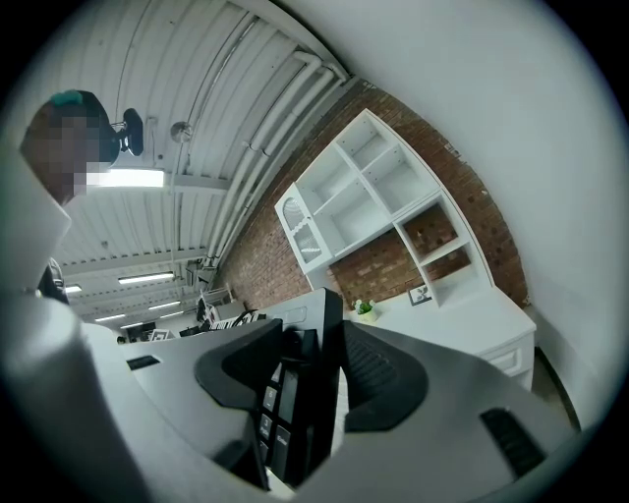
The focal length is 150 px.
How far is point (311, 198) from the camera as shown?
110.5cm

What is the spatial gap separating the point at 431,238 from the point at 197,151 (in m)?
2.32

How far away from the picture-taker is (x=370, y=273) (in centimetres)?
111.3

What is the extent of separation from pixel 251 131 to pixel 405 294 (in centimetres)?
213.5

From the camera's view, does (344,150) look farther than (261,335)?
Yes

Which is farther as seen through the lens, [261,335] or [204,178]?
[204,178]

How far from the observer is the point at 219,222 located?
212.8 centimetres

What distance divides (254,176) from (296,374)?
1.90m

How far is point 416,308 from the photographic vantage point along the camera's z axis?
0.78m

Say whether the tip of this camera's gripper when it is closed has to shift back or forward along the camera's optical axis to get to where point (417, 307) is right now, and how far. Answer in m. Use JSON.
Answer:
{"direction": "forward", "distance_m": 0.679}

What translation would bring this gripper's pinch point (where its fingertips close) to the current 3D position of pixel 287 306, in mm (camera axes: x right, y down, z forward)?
(-13, -10, 1)

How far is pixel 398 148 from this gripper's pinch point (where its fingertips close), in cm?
92.5

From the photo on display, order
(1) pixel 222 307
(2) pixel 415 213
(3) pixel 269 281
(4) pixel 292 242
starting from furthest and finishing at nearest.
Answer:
(1) pixel 222 307 > (3) pixel 269 281 > (4) pixel 292 242 > (2) pixel 415 213

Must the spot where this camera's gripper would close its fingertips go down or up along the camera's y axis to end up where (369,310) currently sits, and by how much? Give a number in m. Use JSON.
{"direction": "down", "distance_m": 0.385}

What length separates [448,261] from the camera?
2.383ft

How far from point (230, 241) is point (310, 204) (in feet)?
7.20

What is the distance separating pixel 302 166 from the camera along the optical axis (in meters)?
1.42

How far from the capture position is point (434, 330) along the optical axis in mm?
591

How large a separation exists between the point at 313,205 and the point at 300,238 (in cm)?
26.9

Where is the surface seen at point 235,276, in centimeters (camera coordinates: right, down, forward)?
(-167.7, 57.7, 293.2)

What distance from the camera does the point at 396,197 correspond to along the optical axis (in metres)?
0.85

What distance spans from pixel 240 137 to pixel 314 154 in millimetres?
893

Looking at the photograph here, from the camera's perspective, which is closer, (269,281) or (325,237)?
(325,237)

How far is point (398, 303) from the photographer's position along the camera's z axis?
3.051ft

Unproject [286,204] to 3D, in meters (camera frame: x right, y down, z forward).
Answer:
(-0.226, -0.366, 1.179)

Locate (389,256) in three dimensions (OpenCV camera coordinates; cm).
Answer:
(54.4, 5.3, 100.5)

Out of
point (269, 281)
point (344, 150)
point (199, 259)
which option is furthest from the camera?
point (199, 259)
